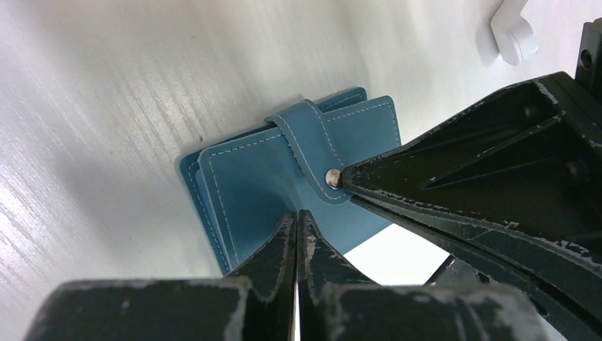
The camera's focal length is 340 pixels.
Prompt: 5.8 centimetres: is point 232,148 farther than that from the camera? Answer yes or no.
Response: yes

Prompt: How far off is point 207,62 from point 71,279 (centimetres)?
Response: 9.4 centimetres

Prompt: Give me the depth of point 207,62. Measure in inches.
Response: 5.3 inches

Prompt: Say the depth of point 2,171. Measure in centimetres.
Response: 10.4 centimetres

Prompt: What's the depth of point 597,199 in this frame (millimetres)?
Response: 93 millimetres

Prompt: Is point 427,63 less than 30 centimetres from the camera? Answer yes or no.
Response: yes

